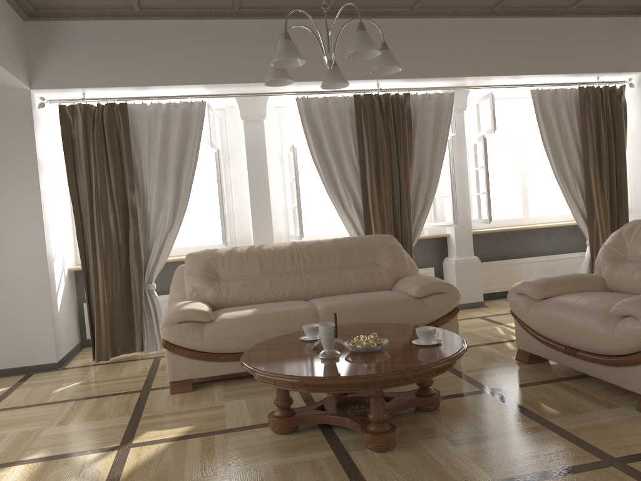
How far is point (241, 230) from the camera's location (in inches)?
227

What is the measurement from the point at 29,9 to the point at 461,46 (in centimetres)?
373

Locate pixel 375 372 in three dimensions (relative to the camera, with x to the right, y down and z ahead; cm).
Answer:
(23, 56, 235)

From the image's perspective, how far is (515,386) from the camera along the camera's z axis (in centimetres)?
323

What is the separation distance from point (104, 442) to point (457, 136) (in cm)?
447

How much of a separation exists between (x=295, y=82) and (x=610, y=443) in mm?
3756

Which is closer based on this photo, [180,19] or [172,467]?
[172,467]

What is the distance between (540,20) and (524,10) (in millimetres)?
257

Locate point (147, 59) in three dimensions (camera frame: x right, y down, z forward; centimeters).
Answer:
(-146, -153, 469)

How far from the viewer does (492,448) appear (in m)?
2.43

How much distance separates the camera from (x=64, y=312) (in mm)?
4934

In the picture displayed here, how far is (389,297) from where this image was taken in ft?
13.0

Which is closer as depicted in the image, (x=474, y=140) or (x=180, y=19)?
(x=180, y=19)

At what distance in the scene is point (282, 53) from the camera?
2566mm

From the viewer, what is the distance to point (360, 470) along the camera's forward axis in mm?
2321

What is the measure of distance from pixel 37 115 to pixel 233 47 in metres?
1.74

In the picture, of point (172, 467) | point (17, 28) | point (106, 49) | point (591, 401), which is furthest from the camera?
point (106, 49)

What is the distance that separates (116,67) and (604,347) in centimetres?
414

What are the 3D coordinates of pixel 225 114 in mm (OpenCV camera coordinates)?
(-1002, -1324, 5827)

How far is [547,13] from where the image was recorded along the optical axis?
211 inches

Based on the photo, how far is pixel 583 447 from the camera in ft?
7.77

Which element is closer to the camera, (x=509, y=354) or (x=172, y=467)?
(x=172, y=467)

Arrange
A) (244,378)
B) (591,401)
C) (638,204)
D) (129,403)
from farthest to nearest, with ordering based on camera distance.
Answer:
1. (638,204)
2. (244,378)
3. (129,403)
4. (591,401)
